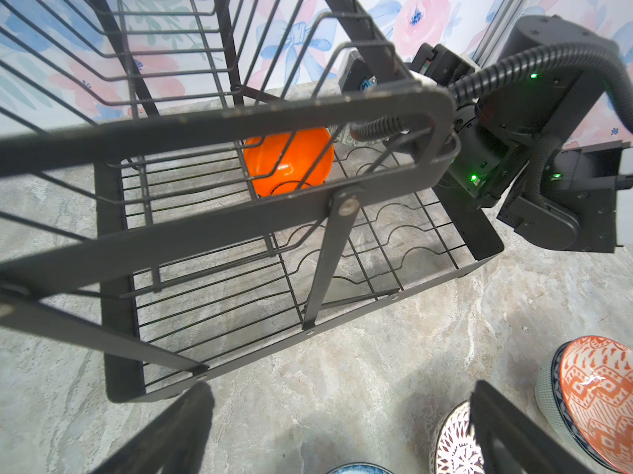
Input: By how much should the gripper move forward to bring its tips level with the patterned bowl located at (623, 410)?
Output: 11.7cm forward.
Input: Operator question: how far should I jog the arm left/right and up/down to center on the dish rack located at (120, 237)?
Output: 5.4cm to the left and 5.9cm up.
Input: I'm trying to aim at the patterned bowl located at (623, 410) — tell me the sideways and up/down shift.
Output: Correction is 31.2cm to the right and 19.6cm down.
